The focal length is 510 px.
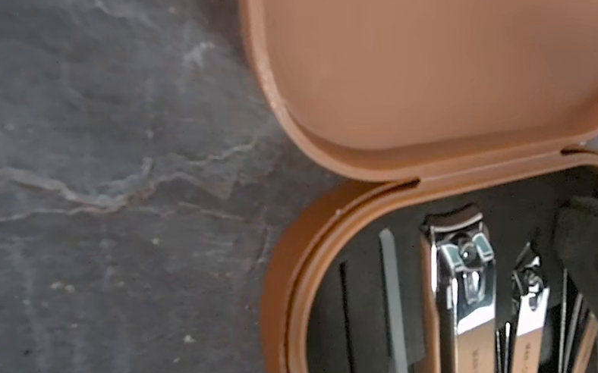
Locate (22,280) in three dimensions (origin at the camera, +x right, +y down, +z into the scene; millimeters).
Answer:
(-48, 17, 101)

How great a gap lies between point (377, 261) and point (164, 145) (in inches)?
1.84

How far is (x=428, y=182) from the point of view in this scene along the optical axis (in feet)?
0.34

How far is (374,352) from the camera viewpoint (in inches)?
4.23

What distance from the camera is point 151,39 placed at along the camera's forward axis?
0.10m

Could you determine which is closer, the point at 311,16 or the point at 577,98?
the point at 311,16

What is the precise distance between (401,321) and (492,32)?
6.1 centimetres

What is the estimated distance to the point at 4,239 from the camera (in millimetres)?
99

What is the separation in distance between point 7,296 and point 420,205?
7.8 centimetres

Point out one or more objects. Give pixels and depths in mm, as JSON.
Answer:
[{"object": "open brown case", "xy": [455, 6], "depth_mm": 99}, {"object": "file", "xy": [400, 360], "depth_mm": 110}]

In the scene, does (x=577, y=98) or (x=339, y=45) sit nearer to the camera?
(x=339, y=45)

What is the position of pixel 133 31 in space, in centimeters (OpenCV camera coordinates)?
(-2.8, -2.5, 10.3)

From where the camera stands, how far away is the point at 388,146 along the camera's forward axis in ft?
0.34

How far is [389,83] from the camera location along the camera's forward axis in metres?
0.10

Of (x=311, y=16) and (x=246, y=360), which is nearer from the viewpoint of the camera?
(x=311, y=16)

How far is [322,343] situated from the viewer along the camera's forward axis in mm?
104

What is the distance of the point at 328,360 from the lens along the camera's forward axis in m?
0.10

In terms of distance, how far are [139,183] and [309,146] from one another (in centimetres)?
3.4
